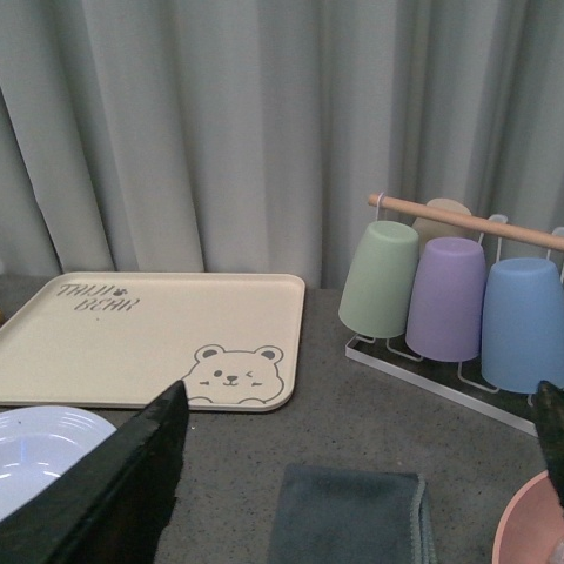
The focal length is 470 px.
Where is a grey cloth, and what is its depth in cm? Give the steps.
Pixel: (349, 517)
Edge pixels: (275, 514), (429, 514)
Span in pixels = 429 - 275 = 154 px
Actual span ≈ 12.0 cm
Distance from the camera = focal length * actual span / span in pixels = 470 * 12.0 / 154 = 36.6 cm
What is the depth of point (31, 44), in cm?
53.6
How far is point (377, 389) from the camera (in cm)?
50.0
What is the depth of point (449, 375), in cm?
50.4
